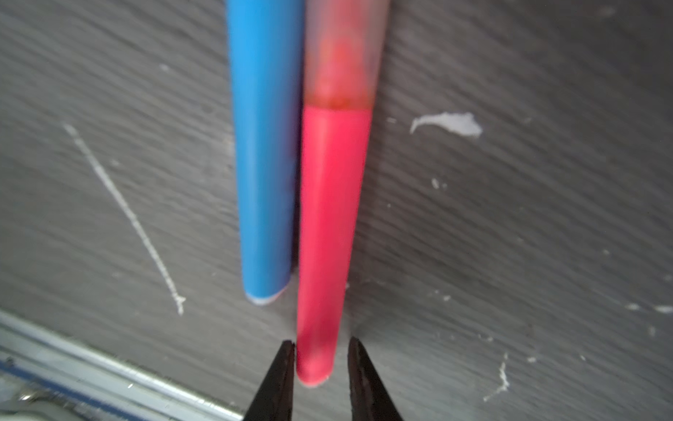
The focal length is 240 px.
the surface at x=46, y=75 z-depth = 6 cm
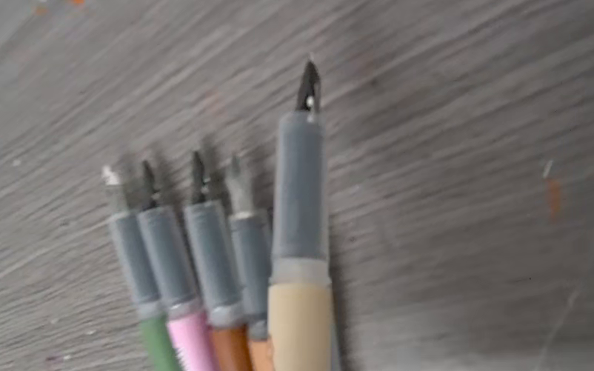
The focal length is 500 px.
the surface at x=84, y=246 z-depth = 18 cm
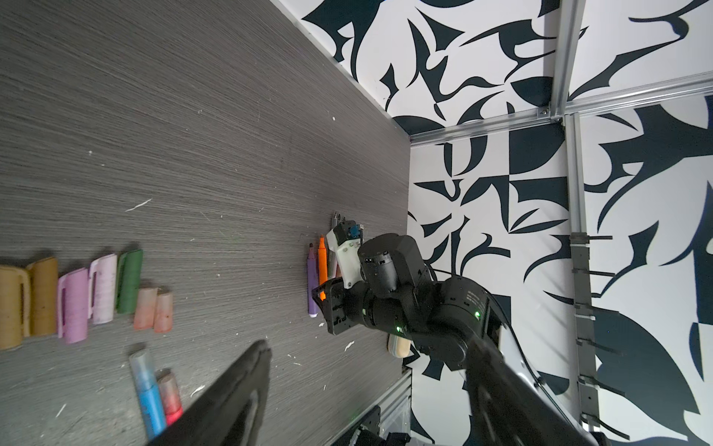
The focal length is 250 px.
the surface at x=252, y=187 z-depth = 37 cm
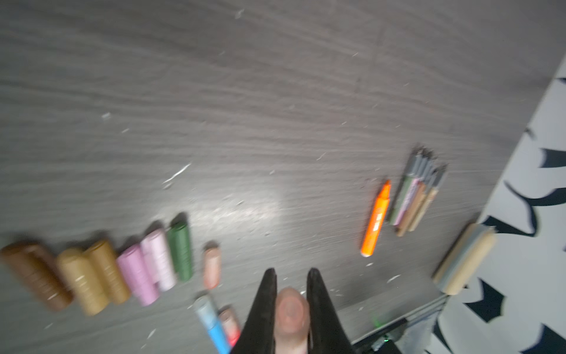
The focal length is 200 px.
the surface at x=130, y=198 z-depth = 16 cm
